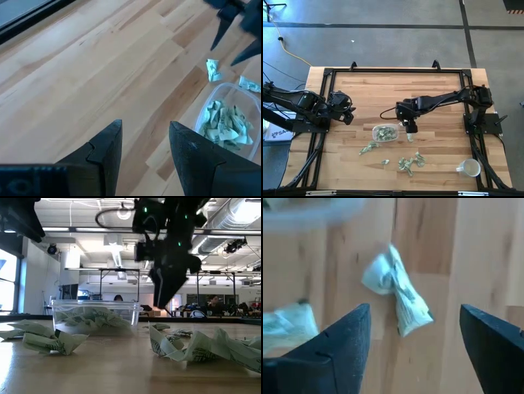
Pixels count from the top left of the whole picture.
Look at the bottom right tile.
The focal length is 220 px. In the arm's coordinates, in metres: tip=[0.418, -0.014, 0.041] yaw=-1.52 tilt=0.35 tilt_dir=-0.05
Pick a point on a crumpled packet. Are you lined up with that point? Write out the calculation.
Crumpled packet: at (398, 291)
Going straight down, the gripper lands at: (410, 302)
Error right in the image ≈ -0.009 m
Error up in the image ≈ 0.007 m
Image right, in the arm's axes = (cos(yaw), sin(yaw)) = (cos(-1.52), sin(-1.52)) = (0.051, -0.999)
Image up, in the arm's axes = (-sin(yaw), cos(yaw)) = (0.999, 0.051)
Move = error right × image right + error up × image up = -0.009 × (0.051, -0.999) + 0.007 × (0.999, 0.051) = (0.007, 0.009) m
Target = tip + move = (0.418, -0.014) + (0.007, 0.009) = (0.425, -0.005) m
Length of the move = √(0.007² + 0.009²) = 0.011 m
Lined up (within 0.02 m)? 0.011 < 0.02, so yes
